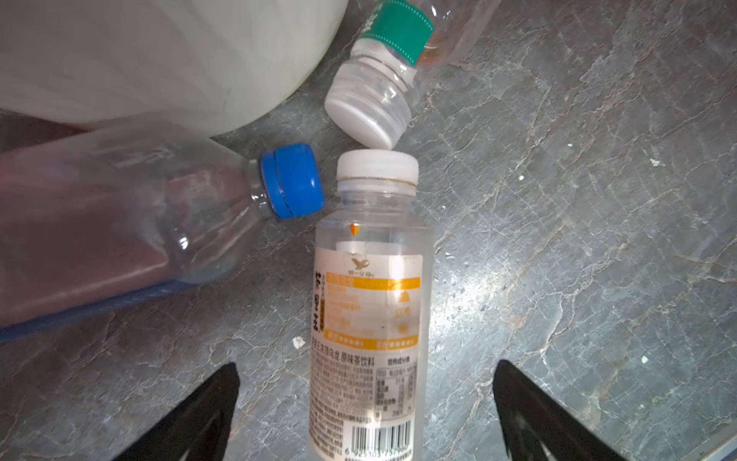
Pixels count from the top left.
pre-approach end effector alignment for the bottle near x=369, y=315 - right: 3 mm, then up: 13 mm
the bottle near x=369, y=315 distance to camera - 102 mm
